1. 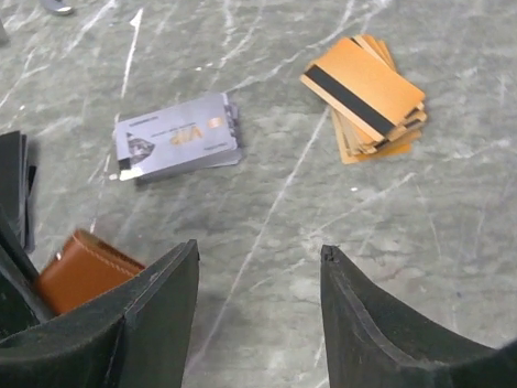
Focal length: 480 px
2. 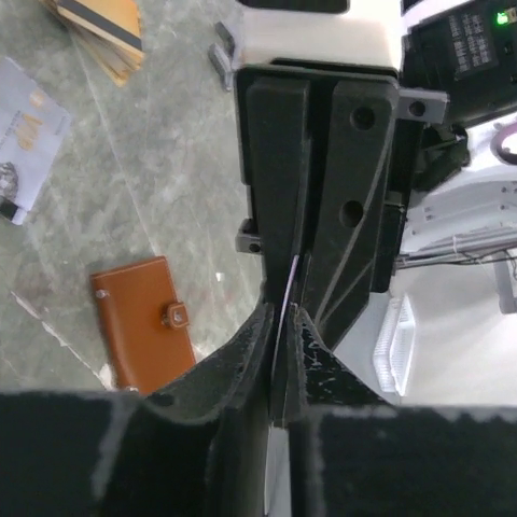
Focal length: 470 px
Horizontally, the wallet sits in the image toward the left.
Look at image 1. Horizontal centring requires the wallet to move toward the right.
